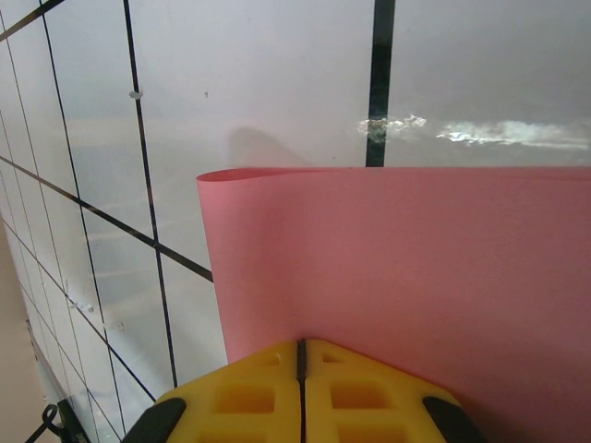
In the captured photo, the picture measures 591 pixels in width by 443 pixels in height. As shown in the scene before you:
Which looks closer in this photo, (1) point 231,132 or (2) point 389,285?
(2) point 389,285

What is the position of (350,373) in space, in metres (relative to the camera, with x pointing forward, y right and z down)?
(0.071, 0.011, 0.029)

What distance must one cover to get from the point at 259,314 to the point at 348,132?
0.053 metres

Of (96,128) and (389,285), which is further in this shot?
(96,128)

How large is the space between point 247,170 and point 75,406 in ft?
1.585

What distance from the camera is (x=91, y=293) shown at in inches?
9.68

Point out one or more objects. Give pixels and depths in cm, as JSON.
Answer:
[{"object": "sheet", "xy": [416, 258], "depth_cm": 6.3}]

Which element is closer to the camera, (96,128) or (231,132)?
(231,132)

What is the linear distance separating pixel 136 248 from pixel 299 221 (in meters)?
0.114

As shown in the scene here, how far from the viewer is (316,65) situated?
0.072m

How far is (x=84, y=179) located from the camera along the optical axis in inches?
7.78

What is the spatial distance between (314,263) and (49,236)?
1.009ft

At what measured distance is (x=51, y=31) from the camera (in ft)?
0.593

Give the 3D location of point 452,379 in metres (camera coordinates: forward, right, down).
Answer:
(0.064, 0.028, 0.027)

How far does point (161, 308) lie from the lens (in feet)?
0.529

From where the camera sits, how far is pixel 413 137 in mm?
61

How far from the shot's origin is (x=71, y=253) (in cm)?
26.0

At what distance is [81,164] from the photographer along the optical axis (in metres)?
0.194
